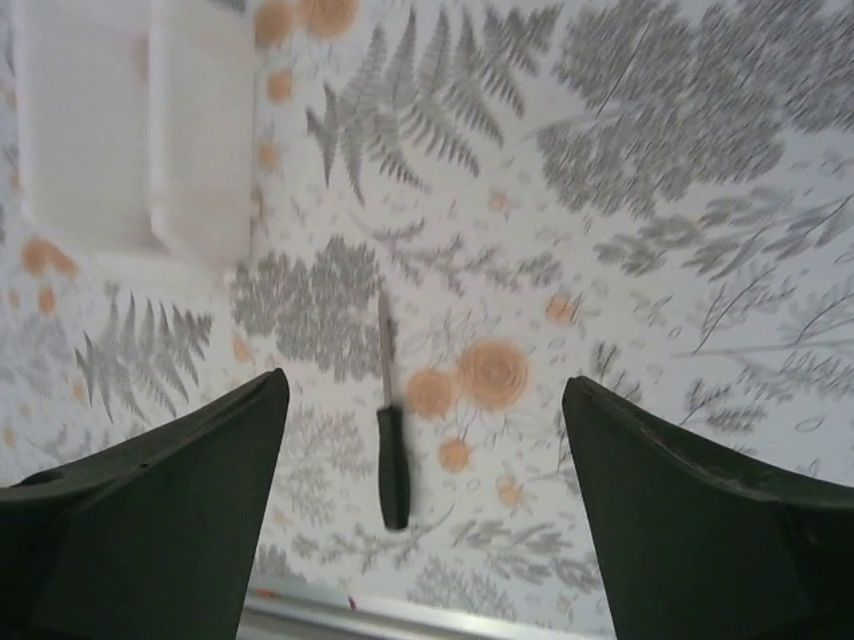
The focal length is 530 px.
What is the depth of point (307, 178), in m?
0.327
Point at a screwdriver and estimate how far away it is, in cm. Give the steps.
Pixel: (390, 447)
Edges: (390, 315), (395, 531)
Apparent size = √((395 − 390)² + (531 − 315)²) = 216 px
True size ≈ 12.8 cm
Distance from the camera = focal length × true size ÷ apparent size = 530 × 12.8 ÷ 216 = 31.4 cm
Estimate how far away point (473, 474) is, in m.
0.305
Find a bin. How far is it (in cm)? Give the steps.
Pixel: (202, 200)
Edges: (19, 144), (252, 142)
Apparent size = √((252 − 19)² + (144 − 142)²) = 233 px
True size ≈ 13.4 cm
Distance from the camera = focal length × true size ÷ apparent size = 530 × 13.4 ÷ 233 = 30.5 cm
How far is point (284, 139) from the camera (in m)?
0.329
